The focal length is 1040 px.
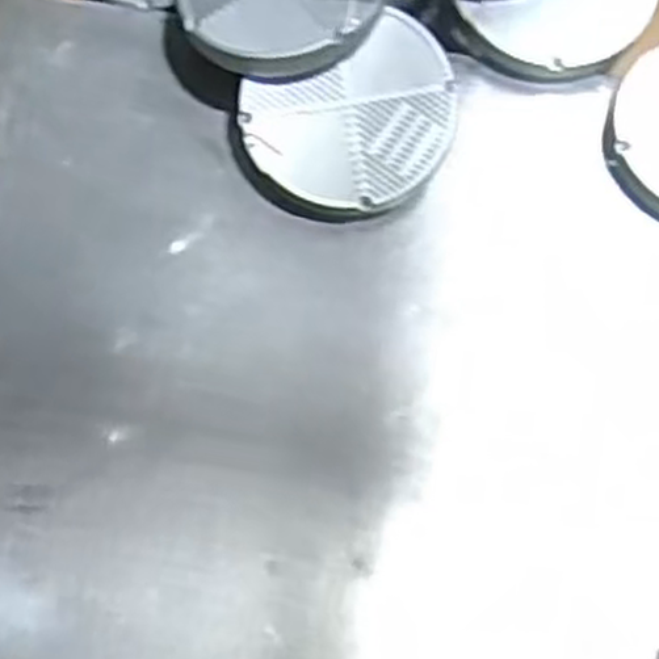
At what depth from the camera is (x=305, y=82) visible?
71.3 cm

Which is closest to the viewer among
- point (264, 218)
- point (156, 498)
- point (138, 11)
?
point (156, 498)

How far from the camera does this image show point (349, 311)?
67.5cm

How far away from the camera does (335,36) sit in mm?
699

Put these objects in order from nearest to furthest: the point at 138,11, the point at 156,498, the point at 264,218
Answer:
the point at 156,498 → the point at 264,218 → the point at 138,11

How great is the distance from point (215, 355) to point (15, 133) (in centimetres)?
21.5

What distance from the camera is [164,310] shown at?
0.685 metres

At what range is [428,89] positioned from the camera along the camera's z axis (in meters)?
0.713

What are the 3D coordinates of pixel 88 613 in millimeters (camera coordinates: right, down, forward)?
(-144, 170, 610)

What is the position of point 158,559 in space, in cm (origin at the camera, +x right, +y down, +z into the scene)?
(-10.4, 14.0, 62.2)

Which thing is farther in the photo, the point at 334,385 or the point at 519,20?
the point at 519,20

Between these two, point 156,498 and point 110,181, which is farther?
point 110,181

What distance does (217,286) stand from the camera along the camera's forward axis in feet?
2.250

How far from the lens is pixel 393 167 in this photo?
703 mm

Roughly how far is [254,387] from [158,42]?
27.7 centimetres

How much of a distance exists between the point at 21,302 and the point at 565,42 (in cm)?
41.8

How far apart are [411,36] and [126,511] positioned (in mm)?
366

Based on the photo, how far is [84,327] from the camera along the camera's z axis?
26.85 inches

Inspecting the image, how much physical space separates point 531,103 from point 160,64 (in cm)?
26.6

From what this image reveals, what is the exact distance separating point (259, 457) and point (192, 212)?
0.586 feet

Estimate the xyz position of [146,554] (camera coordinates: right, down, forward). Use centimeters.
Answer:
(-11.2, 13.7, 62.3)

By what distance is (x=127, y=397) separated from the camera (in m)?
0.666
